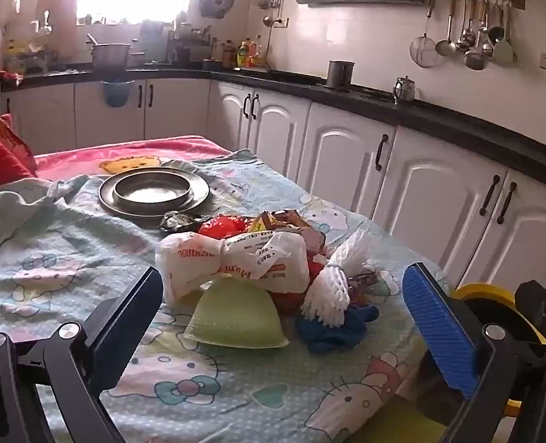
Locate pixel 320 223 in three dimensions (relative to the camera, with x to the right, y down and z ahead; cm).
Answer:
(8.0, 0.3, 49.8)

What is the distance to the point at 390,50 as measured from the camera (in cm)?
128.7

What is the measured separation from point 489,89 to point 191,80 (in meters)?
1.62

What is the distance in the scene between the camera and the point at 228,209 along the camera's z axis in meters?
0.48

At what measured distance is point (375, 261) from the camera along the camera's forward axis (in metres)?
0.42

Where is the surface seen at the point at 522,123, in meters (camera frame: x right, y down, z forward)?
(1.100, -0.396, 0.892)

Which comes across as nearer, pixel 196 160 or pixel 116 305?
pixel 116 305

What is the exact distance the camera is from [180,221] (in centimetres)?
40.5

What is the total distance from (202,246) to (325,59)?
68.75 inches

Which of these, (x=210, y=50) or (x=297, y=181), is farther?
(x=210, y=50)

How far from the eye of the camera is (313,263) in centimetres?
34.2

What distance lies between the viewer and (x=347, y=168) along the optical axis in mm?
1065

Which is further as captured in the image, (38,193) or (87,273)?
(38,193)

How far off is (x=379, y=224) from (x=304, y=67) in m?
1.30

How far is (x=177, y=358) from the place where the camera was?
0.24 meters

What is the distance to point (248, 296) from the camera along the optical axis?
28.1 centimetres

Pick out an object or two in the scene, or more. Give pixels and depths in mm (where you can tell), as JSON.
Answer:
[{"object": "knotted white plastic bag", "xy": [231, 263], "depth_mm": 281}, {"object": "crumpled blue scrap", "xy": [337, 325], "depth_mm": 261}, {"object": "dark round plate", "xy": [106, 197], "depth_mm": 436}, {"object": "table", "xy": [16, 268]}, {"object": "smaller dish", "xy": [152, 185], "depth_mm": 519}, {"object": "white foam net sleeve", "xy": [339, 279]}]

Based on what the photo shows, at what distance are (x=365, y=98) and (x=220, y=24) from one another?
1.62 m
